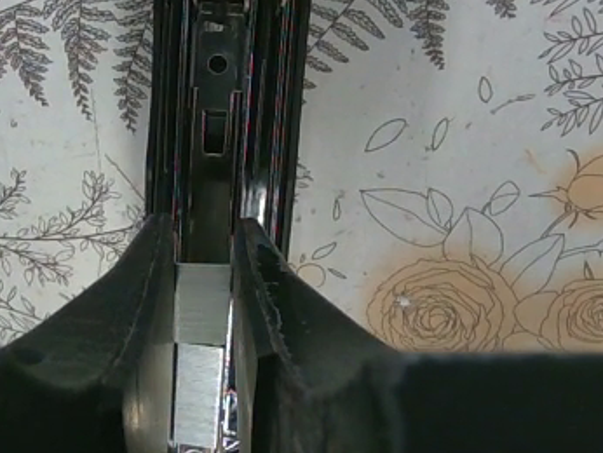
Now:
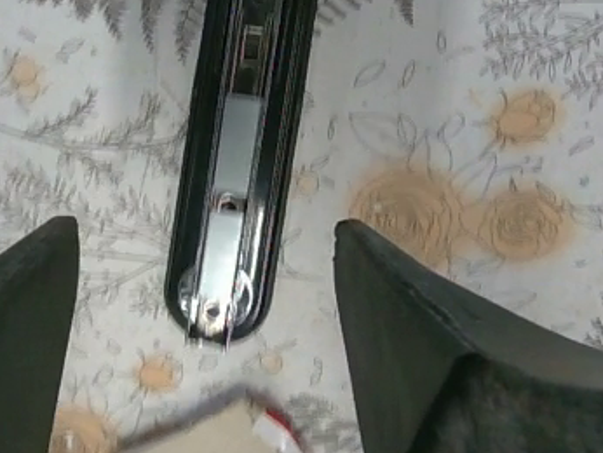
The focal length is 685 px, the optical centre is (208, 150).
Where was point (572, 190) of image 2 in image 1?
out of view
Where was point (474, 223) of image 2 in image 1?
[535, 319]
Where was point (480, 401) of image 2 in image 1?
on the gripper
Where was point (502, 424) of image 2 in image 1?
on the gripper
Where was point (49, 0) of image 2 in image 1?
out of view
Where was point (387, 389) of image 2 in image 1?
on the gripper
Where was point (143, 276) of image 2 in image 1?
hidden
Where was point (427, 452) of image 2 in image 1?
on the gripper
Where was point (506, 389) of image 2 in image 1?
on the gripper
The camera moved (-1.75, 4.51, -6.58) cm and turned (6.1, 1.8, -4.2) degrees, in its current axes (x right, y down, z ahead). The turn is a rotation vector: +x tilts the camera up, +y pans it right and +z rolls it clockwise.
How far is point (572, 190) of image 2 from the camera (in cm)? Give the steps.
Same point in image 1: out of view, so can't triangulate
Estimated depth: about 23.9 cm
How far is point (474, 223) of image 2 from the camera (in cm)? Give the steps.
Same point in image 1: (535, 319)
Lens distortion: small
With the camera's turn undone = (535, 319) rotated by (-6.1, -1.8, 4.2) degrees = (504, 419)
Shift in y = 419 - 223 = 196 px
Pixels from centre = 419 - 150 = 269 px
Depth = (focal length * move down - pixels from centre * move ahead) / shift = (685 * 4.51 - 269 * (-6.58)) / 196 = (3089.35 - (-1770.02)) / 196 = 4859.37 / 196 = 24.8 cm
